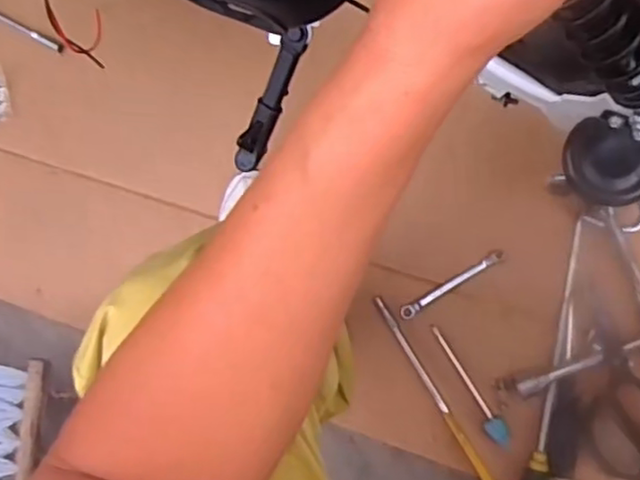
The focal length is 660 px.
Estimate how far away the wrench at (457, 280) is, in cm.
78.6
